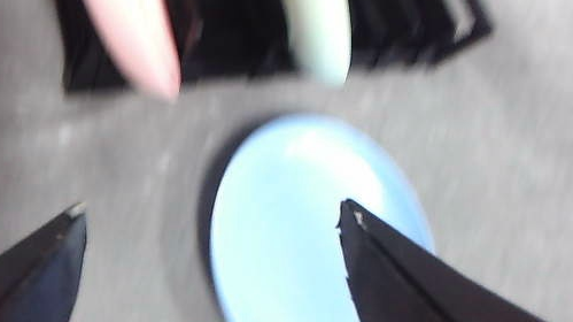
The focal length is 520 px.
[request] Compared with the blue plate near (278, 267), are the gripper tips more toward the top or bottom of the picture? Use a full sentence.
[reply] The gripper tips are closer to the top edge than the blue plate near (278, 267).
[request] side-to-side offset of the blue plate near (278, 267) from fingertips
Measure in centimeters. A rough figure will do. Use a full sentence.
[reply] Seen from the wrist camera, the blue plate is offset from the fingertips by 5 centimeters right.
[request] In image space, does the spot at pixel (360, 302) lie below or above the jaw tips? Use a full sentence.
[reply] In the picture, the spot at pixel (360, 302) is below the jaw tips.
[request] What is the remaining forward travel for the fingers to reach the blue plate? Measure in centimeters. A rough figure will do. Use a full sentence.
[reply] Counting only the direction the gripper points, the blue plate is ahead of the jaw tips by 22 centimeters.
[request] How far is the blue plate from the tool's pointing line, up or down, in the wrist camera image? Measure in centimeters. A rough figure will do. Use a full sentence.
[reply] In the end effector frame, the vertical misalignment between the approach axis and the blue plate is 19 centimeters down.
